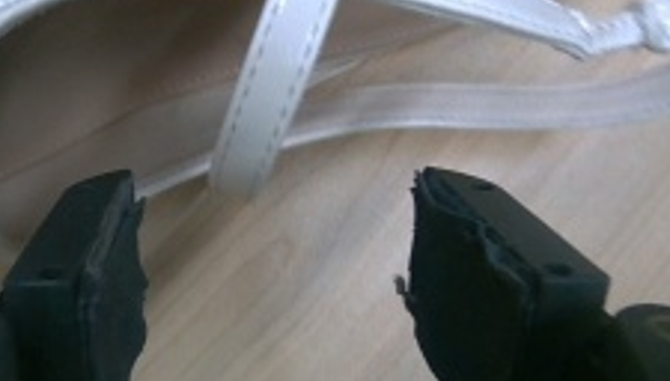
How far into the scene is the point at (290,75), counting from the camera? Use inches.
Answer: Depth: 3.6 in.
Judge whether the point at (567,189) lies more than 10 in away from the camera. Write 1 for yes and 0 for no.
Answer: 0
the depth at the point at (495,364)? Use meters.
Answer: Roughly 0.086 m.
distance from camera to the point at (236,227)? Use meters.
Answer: The depth is 0.168 m.
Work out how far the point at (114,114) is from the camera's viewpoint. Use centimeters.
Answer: That's 14.9 cm.
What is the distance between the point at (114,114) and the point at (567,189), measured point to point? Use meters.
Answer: roughly 0.125 m
